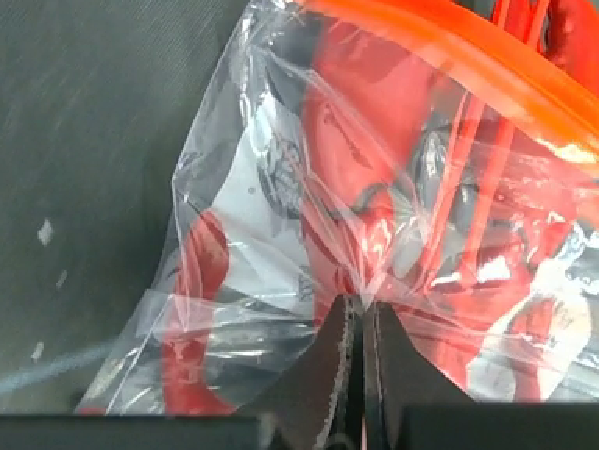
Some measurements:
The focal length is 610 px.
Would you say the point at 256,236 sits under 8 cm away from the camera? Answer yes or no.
no
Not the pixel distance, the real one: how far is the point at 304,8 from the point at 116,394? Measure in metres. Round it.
0.11 m
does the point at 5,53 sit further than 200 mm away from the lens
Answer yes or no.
no
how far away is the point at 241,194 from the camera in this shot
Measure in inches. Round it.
6 in
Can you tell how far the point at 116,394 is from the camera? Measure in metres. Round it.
0.17 m
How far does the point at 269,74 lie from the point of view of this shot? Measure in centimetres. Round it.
16 cm
